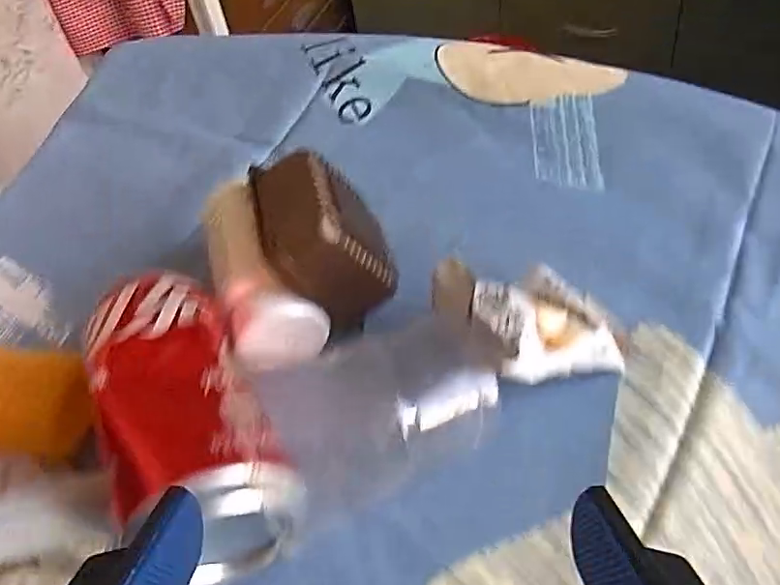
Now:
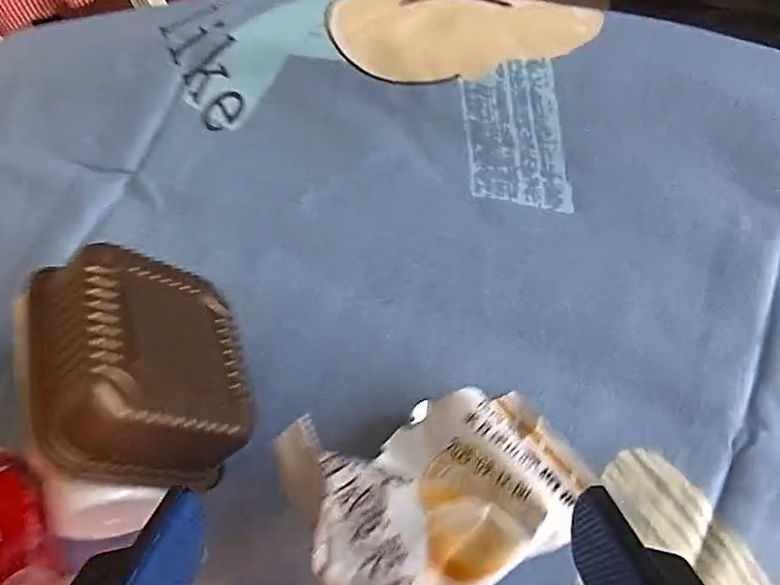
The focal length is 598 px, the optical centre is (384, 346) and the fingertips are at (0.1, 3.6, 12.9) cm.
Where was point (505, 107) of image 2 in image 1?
[560, 124]
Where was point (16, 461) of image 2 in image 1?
[209, 294]
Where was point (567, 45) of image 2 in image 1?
[603, 88]
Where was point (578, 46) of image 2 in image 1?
[610, 89]
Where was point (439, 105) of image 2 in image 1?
[514, 120]
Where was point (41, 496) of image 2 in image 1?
[231, 320]
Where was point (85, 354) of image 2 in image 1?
[312, 202]
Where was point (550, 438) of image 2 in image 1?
[595, 304]
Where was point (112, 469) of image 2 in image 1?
[310, 289]
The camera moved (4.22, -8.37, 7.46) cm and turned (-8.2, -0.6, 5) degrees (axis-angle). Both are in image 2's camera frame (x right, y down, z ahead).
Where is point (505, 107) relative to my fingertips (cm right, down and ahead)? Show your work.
Match in image 1: (560, 124)
Lens distortion: too large to triangulate
Depth ~ 20.8 cm
Right of the camera ~ 4.5 cm
Down from the camera ~ -8.9 cm
From the fingertips = (right, down, depth) - fingertips = (4.5, -8.9, 20.8) - (0.1, 3.6, 12.9) = (4.4, -12.5, 7.9) cm
Between the fingers? no
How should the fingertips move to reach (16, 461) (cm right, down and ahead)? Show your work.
Match in image 1: (209, 294)
Lens distortion: too large to triangulate
Depth ~ 15.4 cm
Right of the camera ~ -11.2 cm
Down from the camera ~ 3.5 cm
From the fingertips = (right, down, depth) - fingertips = (-11.2, 3.5, 15.4) - (0.1, 3.6, 12.9) = (-11.3, -0.1, 2.5) cm
Between the fingers? no
